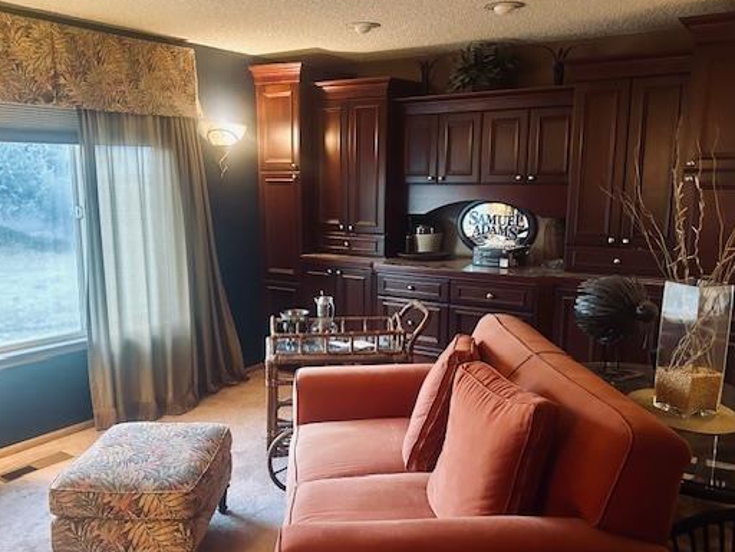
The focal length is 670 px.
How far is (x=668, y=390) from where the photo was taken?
2.30 metres

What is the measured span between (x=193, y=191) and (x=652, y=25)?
299 centimetres

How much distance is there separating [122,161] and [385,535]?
10.3 feet

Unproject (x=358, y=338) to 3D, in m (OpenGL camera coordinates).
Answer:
(-0.05, -0.32, -3.44)

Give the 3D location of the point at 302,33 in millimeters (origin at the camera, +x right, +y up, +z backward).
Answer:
(-401, 1470, -4143)

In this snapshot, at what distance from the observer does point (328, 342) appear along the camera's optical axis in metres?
3.40

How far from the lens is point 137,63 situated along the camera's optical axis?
13.1 ft

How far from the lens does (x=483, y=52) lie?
4.53 m

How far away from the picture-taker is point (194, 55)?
4.44 meters

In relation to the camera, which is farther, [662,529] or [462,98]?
[462,98]

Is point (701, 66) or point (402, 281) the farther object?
point (402, 281)

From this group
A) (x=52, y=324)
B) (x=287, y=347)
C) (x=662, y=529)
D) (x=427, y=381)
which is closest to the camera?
(x=662, y=529)

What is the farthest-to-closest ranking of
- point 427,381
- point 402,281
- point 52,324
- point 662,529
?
point 402,281 → point 52,324 → point 427,381 → point 662,529

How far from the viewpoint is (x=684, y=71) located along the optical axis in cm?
384

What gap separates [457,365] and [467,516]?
671 mm

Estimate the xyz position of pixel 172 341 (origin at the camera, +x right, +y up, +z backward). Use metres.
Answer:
(-1.29, -0.43, -4.39)

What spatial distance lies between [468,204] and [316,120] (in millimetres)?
1281

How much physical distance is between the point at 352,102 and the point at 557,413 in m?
3.54

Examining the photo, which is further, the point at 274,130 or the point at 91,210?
the point at 274,130

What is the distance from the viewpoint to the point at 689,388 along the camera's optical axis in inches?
87.8

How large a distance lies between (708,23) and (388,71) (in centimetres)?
225

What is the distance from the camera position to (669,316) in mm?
2291

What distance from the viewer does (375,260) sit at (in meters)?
4.79
